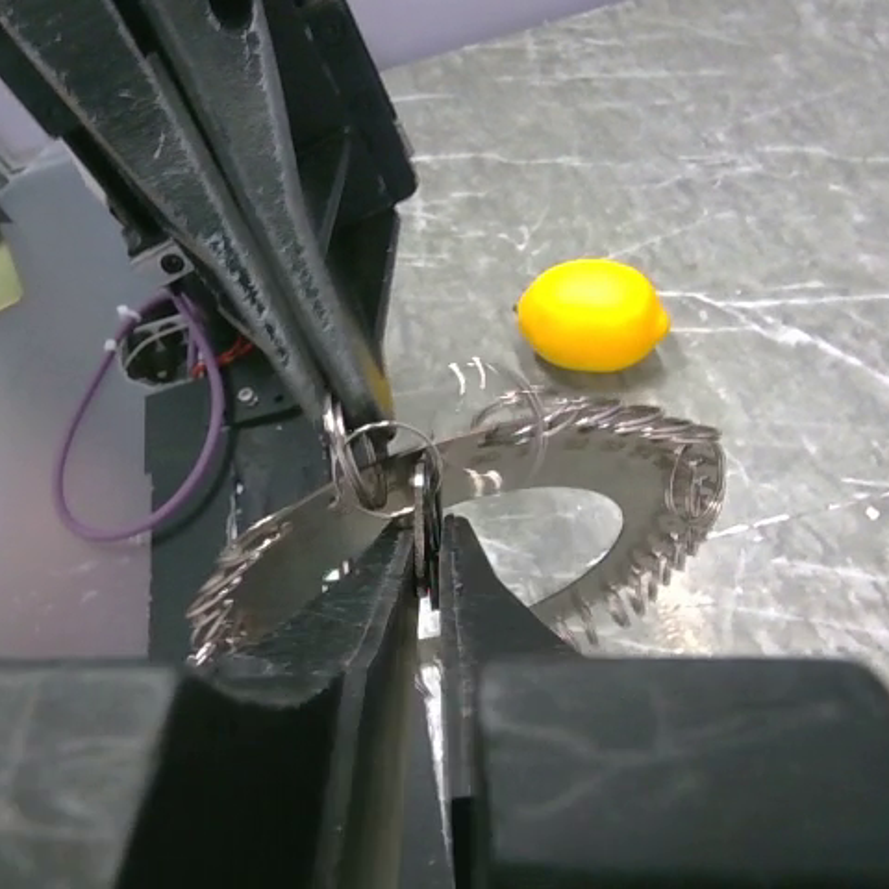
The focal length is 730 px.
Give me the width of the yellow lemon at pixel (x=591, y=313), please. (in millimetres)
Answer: It measures about 76 mm.
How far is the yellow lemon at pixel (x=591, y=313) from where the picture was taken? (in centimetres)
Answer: I'd estimate 41.7 cm.
